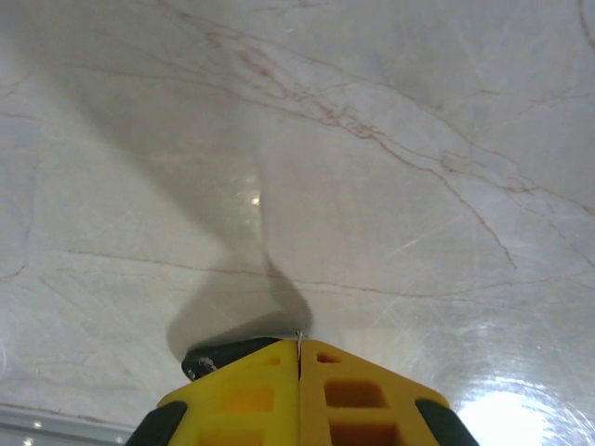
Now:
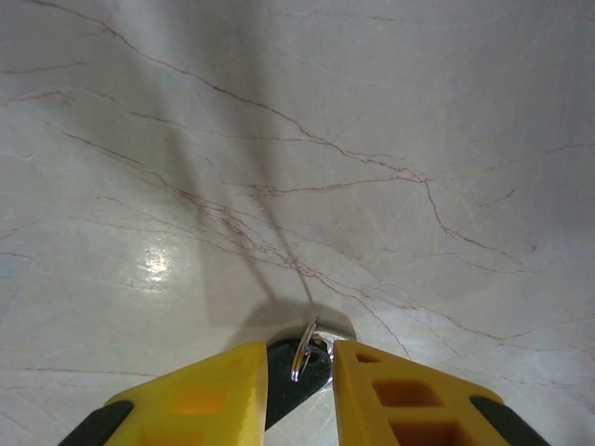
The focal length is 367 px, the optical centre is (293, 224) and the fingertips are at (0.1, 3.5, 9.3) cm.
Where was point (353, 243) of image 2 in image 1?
[429, 82]
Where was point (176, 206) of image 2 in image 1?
[176, 36]
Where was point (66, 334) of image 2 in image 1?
[94, 213]
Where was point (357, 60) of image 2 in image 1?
out of view
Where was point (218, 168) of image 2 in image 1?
out of view
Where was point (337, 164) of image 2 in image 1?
out of view
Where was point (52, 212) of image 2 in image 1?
[45, 57]
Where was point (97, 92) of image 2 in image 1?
out of view
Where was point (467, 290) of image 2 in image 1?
out of view
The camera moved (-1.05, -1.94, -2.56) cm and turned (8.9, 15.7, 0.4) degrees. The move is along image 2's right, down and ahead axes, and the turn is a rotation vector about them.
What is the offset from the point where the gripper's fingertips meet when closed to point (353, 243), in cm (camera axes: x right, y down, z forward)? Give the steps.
Match in image 1: (429, 82)
Lens distortion: small
With the camera's turn undone = (429, 82) rotated by (-8.9, -15.7, -0.4) degrees = (318, 150)
Shift in y = 150 − 243 = -93 px
Pixels from centre = 150 − 224 = -74 px
Depth = (focal length × move down − pixels from centre × move ahead) ÷ shift = (367 × (-1.94) − (-74) × (-2.56)) ÷ (-93) = (-711.98 − 189.44) ÷ (-93) = -901.42 ÷ (-93) = 9.7 cm
Right of the camera = (x − centre x) × depth ÷ focal length = (353 − 293) × 9.7 ÷ 367 = 1.6 cm
Down from the camera = (y − centre y) × depth ÷ focal length = (243 − 224) × 9.7 ÷ 367 = 0.5 cm
From the fingertips = (right, down, depth) − fingertips = (1.6, 0.5, 9.7) − (0.1, 3.5, 9.3) = (1.5, -3.0, 0.4) cm
Between the fingers? no
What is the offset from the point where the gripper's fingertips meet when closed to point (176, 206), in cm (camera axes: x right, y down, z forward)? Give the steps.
Match in image 1: (176, 36)
Lens distortion: small
With the camera's turn undone = (176, 36) rotated by (-8.9, -15.7, -0.4) degrees = (63, 85)
Shift in y = 85 − 206 = -121 px
Pixels from centre = 85 − 224 = -139 px
Depth = (focal length × move down − pixels from centre × move ahead) ÷ shift = (367 × (-1.94) − (-139) × (-2.56)) ÷ (-121) = (-711.98 − 355.84) ÷ (-121) = -1067.82 ÷ (-121) = 8.8 cm
Right of the camera = (x − centre x) × depth ÷ focal length = (176 − 293) × 8.8 ÷ 367 = -2.8 cm
Down from the camera = (y − centre y) × depth ÷ focal length = (206 − 224) × 8.8 ÷ 367 = -0.4 cm
From the fingertips = (right, down, depth) − fingertips = (-2.8, -0.4, 8.8) − (0.1, 3.5, 9.3) = (-2.9, -3.9, -0.5) cm
Between the fingers? no
